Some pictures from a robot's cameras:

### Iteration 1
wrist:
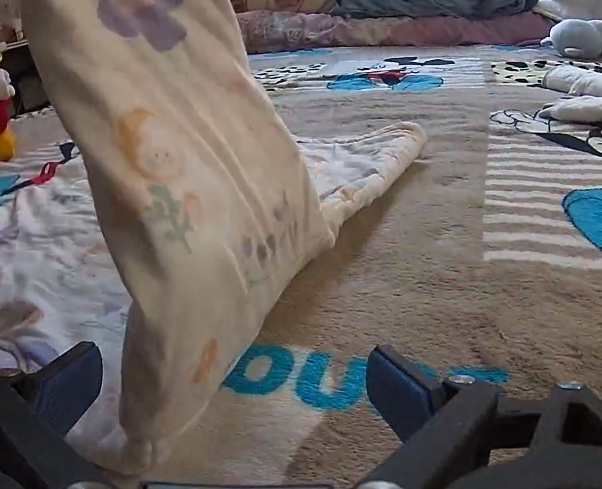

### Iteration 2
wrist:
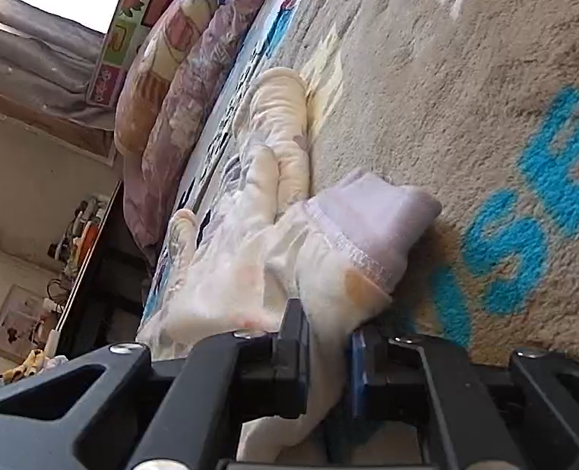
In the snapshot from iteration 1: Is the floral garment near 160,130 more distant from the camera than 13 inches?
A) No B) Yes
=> A
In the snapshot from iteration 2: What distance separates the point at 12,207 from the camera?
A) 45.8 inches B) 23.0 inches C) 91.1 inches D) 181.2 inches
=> C

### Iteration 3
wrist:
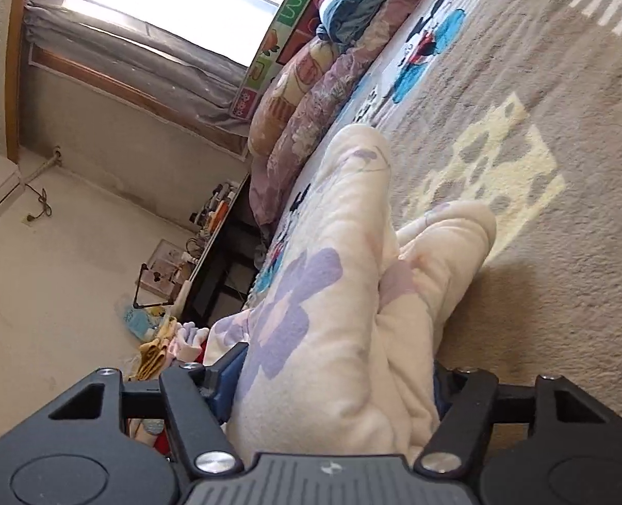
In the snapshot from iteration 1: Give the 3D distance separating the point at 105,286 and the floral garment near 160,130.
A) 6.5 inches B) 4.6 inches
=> B
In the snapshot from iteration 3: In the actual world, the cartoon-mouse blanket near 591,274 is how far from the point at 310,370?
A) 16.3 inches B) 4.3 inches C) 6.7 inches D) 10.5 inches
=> B
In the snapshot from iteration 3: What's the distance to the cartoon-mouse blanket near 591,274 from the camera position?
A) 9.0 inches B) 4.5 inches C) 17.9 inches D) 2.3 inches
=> B
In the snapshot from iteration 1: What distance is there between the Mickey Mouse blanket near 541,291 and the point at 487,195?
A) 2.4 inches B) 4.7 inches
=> B
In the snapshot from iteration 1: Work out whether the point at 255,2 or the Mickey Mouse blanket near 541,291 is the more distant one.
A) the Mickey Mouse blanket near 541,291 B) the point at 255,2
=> B
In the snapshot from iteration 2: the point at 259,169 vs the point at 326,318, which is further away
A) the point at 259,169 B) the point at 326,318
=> A
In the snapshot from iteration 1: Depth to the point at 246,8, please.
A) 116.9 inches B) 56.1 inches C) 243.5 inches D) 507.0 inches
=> B
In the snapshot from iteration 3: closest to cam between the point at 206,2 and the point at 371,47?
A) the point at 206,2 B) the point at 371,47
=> B
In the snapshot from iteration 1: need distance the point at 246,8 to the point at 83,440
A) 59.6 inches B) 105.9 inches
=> A
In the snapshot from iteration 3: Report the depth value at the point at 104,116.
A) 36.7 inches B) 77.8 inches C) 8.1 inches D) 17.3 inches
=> B
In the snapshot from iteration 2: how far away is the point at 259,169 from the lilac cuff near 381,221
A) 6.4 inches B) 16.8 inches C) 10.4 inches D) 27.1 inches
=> A
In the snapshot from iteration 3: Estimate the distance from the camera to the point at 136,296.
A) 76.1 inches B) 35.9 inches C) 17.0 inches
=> A
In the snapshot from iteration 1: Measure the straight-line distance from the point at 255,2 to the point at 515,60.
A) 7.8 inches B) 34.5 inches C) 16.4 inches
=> B
